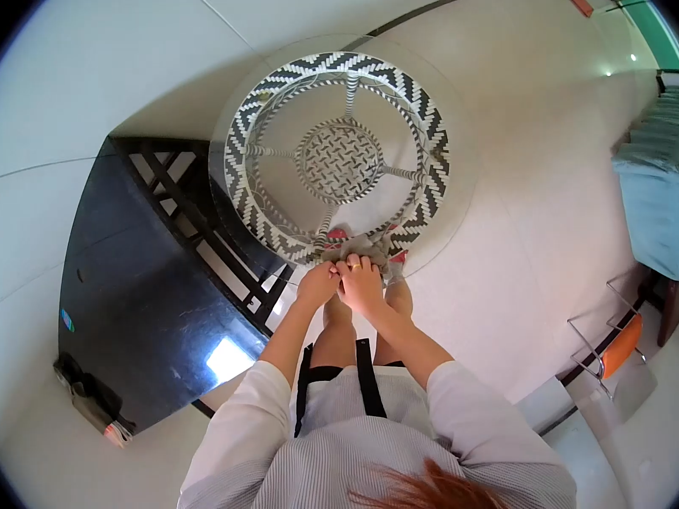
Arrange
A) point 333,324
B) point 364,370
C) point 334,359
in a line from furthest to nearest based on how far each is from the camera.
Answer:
1. point 333,324
2. point 334,359
3. point 364,370

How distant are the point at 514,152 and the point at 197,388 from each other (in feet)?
4.866

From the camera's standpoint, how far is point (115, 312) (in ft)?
1.695

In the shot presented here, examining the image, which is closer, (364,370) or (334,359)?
(364,370)

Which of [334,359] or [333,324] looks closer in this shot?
[334,359]

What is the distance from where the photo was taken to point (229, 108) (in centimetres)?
46.7

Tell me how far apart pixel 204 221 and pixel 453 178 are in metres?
0.970

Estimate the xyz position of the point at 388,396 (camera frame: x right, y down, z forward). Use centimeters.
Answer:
(8.9, 25.8, 42.3)

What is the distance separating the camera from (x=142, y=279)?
45.9 centimetres

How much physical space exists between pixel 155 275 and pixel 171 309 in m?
0.083

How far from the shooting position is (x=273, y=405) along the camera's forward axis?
29.3 cm

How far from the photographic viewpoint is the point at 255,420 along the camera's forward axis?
10.18 inches

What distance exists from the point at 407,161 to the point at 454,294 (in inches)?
26.78

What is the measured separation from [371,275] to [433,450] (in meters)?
0.346

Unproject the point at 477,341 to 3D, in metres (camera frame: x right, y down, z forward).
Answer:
(0.796, 0.499, 1.308)

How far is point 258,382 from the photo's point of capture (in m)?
0.303

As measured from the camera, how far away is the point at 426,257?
43.08 inches

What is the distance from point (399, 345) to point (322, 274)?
0.196 meters

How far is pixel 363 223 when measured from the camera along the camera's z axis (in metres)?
1.114

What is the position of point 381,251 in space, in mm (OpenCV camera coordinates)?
(88, -6, 540)

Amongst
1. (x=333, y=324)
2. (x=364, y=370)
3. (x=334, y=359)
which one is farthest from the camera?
(x=333, y=324)

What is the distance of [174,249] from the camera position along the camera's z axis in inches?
16.29
